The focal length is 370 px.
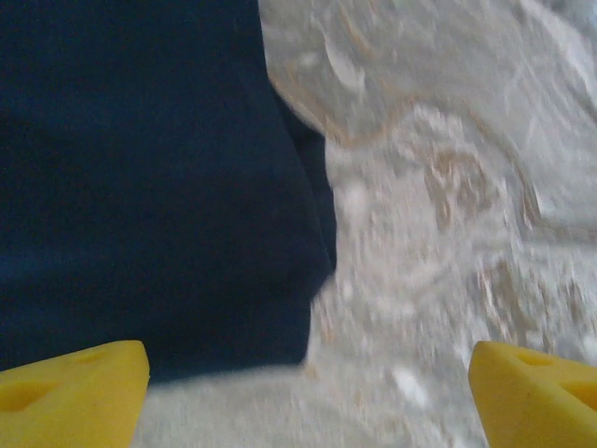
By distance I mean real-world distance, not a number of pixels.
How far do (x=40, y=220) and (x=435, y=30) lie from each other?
0.216 metres

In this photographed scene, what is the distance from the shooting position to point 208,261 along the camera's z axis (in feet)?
0.494

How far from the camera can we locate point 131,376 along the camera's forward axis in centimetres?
8.7

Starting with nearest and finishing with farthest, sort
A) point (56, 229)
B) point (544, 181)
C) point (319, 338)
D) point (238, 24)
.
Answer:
1. point (56, 229)
2. point (238, 24)
3. point (319, 338)
4. point (544, 181)

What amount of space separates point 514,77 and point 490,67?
0.020m

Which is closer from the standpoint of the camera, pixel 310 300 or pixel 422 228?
pixel 310 300

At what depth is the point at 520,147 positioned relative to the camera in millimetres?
229

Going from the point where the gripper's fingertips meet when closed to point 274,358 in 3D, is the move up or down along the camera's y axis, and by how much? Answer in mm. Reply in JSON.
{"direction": "down", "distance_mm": 27}

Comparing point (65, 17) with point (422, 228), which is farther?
point (422, 228)

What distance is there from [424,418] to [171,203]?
0.610ft

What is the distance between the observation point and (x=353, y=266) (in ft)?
0.637

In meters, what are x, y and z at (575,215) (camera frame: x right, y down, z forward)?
(0.185, -0.006, 0.246)

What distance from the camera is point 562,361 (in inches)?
3.03

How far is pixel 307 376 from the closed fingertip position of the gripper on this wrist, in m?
0.104

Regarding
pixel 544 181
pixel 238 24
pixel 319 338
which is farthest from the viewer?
pixel 544 181

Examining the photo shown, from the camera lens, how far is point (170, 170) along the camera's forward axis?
14.3 centimetres

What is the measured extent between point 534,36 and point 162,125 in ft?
0.768

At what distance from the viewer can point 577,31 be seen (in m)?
0.242

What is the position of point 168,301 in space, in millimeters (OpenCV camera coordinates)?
(-54, 31, 146)

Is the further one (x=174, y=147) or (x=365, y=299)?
(x=365, y=299)

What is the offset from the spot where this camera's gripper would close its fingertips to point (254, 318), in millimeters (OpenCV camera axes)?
(-23, 6, 68)

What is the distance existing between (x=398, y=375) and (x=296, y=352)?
0.230 feet

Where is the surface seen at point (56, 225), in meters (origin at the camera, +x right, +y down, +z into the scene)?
(-0.090, 0.000, 0.133)

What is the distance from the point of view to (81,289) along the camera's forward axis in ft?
0.445

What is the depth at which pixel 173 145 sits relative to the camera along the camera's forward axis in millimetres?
143

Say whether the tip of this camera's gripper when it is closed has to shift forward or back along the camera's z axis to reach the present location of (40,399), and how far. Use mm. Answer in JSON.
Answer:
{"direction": "back", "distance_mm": 29}
